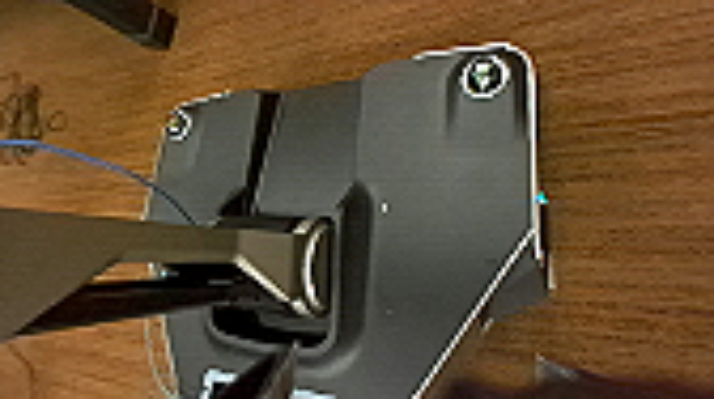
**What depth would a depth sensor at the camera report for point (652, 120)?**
577mm.

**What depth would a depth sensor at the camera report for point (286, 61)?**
915mm.

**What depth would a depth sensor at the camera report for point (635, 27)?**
601mm.

